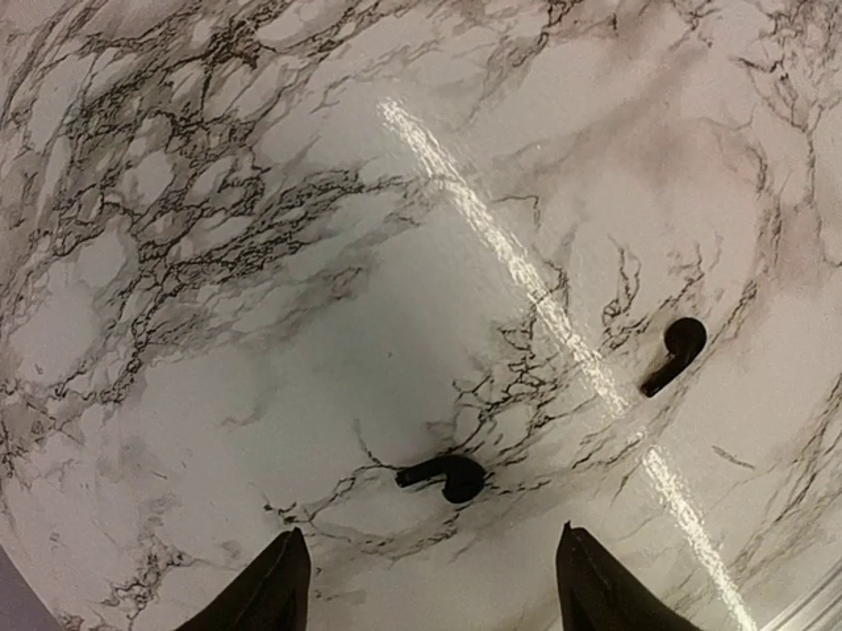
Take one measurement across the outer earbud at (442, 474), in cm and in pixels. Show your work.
Real size ≈ 2.7 cm
Edge pixels: (414, 465), (483, 487)
Size in the image = √((483 - 414)² + (487 - 465)²) = 72 px
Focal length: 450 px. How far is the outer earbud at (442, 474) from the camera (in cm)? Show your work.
Distance from the camera = focal length × real size / size in the image = 450 × 2.7 / 72 = 16.9 cm
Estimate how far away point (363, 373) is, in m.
0.156
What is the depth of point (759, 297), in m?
0.142
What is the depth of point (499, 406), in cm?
15.3
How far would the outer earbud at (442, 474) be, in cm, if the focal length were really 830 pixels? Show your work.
Distance from the camera = focal length × real size / size in the image = 830 × 2.7 / 72 = 31.1 cm
